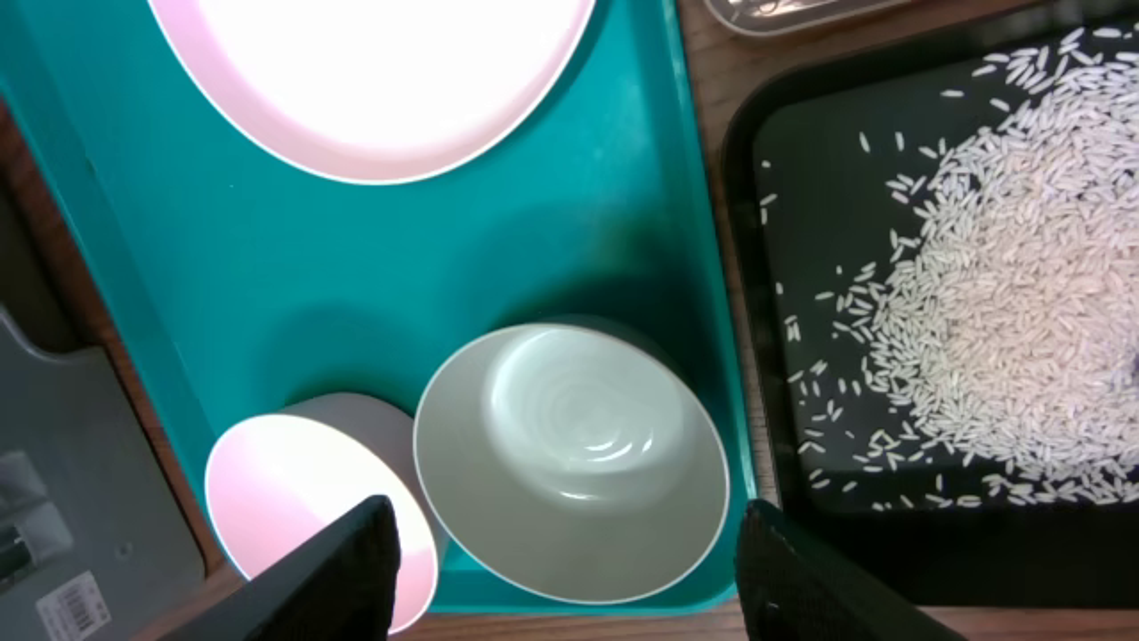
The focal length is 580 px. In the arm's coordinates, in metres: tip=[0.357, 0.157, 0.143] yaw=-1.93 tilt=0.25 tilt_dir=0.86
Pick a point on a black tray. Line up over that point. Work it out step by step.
Black tray: at (999, 554)
Going straight down, the gripper lands at: (654, 286)
Gap right in the picture ≈ 0.142 m
Gap up in the picture ≈ -0.098 m
Picture right, in the arm's axes = (cos(yaw), sin(yaw)) = (cos(-1.93), sin(-1.93)) = (-0.352, -0.936)
Picture up, in the arm's axes = (-sin(yaw), cos(yaw)) = (0.936, -0.352)
Move = gap right * picture right + gap up * picture up = 0.142 * (-0.352, -0.936) + (-0.098) * (0.936, -0.352) = (-0.142, -0.098) m
Goal = tip + move = (0.357, 0.157) + (-0.142, -0.098) = (0.215, 0.059) m
Length of the move = sqrt((-0.142)^2 + (-0.098)^2) = 0.173 m
Lined up already (within 0.02 m)? 0.173 >= 0.02, so no
